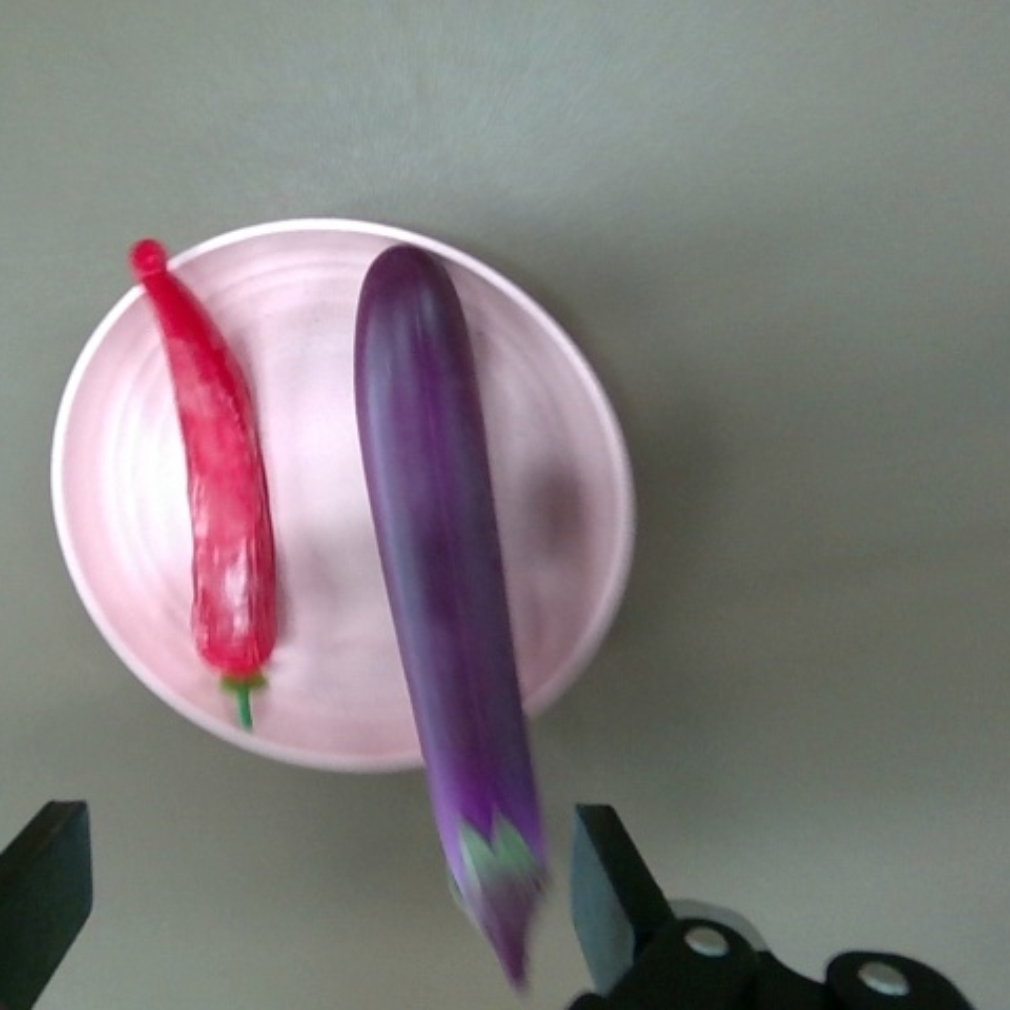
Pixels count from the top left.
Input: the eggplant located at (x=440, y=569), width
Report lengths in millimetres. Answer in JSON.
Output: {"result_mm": 36}
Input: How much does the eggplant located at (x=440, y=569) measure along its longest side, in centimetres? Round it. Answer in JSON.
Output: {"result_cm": 24}
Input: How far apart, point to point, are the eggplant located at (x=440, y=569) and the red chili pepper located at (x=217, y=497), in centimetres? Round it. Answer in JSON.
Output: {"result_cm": 9}
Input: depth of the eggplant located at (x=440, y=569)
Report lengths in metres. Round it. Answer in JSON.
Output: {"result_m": 0.24}
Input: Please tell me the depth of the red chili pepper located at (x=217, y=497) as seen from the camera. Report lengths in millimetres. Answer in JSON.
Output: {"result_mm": 282}
